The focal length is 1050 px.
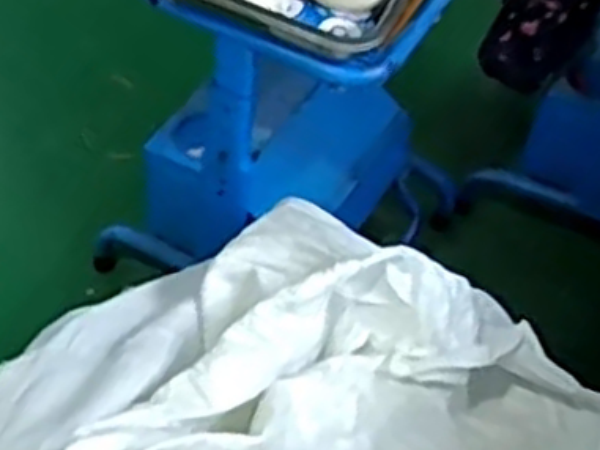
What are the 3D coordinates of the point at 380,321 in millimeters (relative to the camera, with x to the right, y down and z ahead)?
(76, 92, 1020)

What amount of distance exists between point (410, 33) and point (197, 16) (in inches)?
9.07

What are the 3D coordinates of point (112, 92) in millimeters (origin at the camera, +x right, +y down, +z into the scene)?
(-333, -236, 1841)

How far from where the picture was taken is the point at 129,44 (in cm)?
194.6

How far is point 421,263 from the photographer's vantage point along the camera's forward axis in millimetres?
978

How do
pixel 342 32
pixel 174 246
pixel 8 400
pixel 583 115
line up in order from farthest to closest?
1. pixel 583 115
2. pixel 174 246
3. pixel 342 32
4. pixel 8 400

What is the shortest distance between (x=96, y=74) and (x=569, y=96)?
82.6 centimetres

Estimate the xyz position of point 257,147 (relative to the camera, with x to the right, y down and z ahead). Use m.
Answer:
(-0.056, -0.102, 1.367)

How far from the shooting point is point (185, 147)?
4.597 ft

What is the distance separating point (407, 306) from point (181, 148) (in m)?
0.502

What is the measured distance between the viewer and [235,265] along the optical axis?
1.023 metres

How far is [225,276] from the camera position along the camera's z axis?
1.017 m

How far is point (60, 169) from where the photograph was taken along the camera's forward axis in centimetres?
168.9

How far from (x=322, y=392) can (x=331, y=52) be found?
35.3cm

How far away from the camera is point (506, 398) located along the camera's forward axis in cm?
109.3

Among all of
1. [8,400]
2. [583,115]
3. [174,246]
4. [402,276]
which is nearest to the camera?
[8,400]

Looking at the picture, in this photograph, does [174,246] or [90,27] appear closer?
[174,246]

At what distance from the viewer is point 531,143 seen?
1.654 m

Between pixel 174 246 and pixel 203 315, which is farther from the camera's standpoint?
pixel 174 246

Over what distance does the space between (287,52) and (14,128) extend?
797 mm

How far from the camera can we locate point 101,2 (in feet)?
6.701

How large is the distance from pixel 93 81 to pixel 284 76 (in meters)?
0.541

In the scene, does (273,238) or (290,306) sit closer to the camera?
(290,306)
